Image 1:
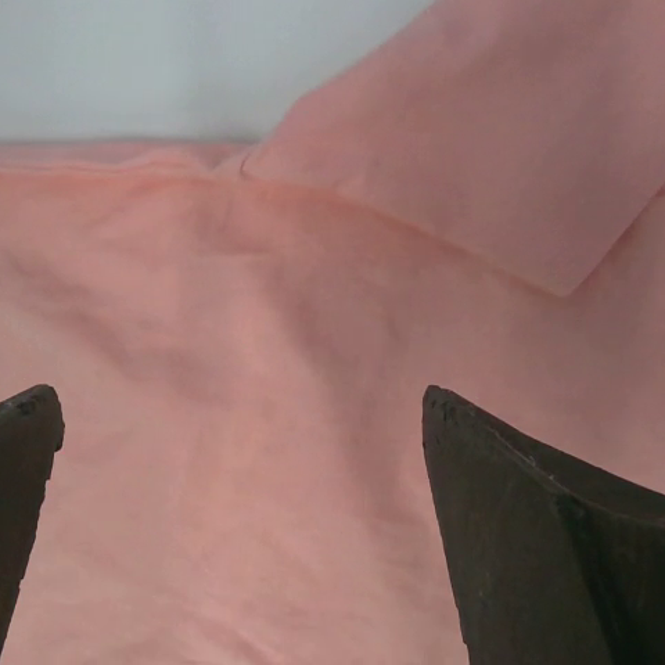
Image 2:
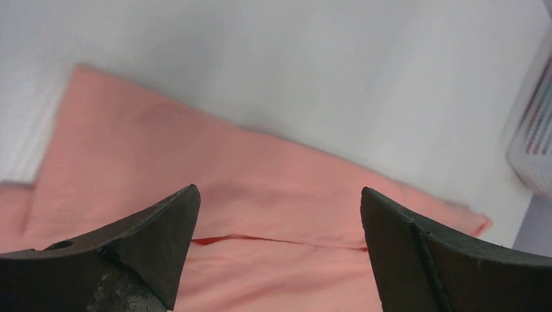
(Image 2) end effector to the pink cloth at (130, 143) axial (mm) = 72
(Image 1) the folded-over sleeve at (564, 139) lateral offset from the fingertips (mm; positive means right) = 91
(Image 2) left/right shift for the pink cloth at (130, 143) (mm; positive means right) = -121
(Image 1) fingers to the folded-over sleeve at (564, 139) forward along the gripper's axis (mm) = 65
